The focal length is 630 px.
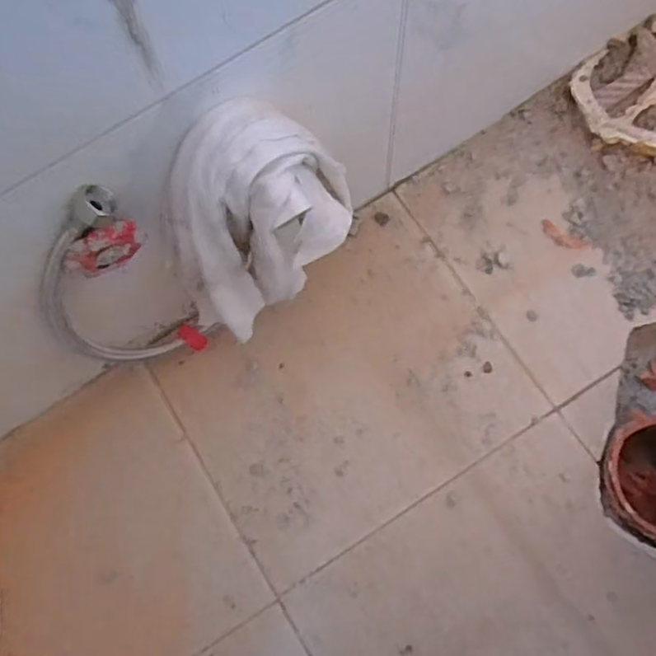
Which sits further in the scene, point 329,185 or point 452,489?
point 452,489

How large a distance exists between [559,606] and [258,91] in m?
0.47

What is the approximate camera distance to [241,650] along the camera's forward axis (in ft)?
1.73

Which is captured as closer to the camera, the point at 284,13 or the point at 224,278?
the point at 284,13

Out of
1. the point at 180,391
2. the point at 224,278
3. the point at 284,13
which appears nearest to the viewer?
the point at 284,13

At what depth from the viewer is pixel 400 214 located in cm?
64.0

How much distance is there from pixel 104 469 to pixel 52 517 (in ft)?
0.20

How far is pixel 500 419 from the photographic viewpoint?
576 millimetres

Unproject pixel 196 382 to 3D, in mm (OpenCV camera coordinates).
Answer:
(-124, 52, 595)

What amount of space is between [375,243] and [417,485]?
23.9 centimetres

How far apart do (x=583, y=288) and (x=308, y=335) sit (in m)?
0.27

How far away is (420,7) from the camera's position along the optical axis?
0.42 m

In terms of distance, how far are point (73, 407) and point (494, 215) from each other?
45.7 centimetres

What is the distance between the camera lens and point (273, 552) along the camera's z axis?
54.7 cm

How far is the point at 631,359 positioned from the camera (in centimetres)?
64.3

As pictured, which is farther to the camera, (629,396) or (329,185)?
(629,396)

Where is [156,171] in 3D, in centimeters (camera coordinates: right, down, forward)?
(-11.2, -10.2, 40.9)

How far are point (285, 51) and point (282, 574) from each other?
41.3cm

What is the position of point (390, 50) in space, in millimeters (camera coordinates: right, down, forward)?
(45, -199, 450)

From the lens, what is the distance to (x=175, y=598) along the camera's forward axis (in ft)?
1.79

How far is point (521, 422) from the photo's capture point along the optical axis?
0.57m

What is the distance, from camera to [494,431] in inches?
22.51

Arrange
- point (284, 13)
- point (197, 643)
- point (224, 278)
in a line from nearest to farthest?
point (284, 13) → point (224, 278) → point (197, 643)
